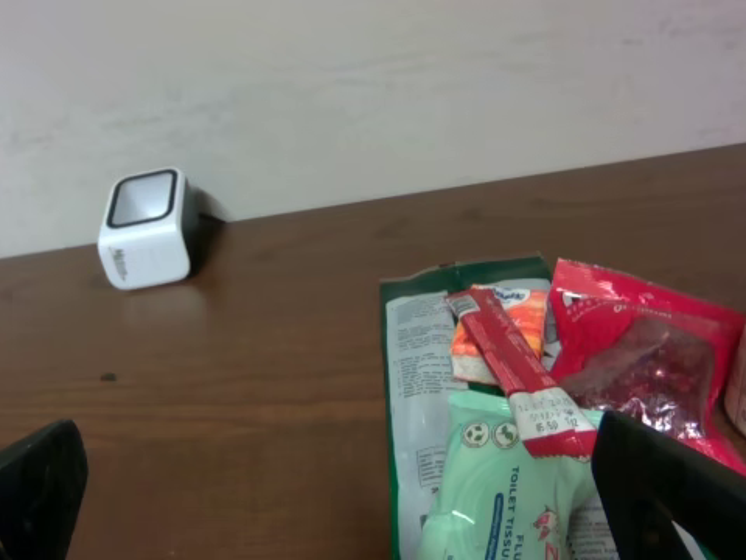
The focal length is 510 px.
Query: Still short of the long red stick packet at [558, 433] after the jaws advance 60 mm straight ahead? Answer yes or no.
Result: Yes.
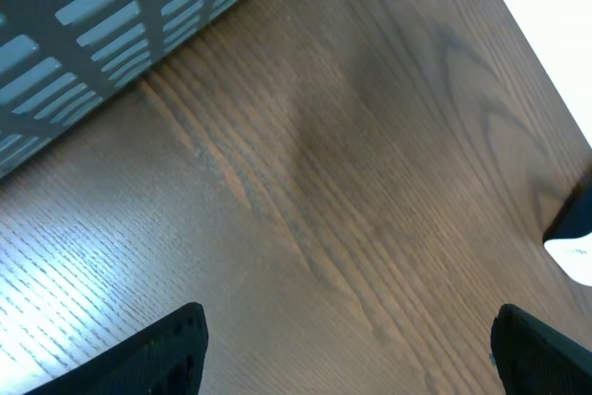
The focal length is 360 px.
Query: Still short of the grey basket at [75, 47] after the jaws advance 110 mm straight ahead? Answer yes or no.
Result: No.
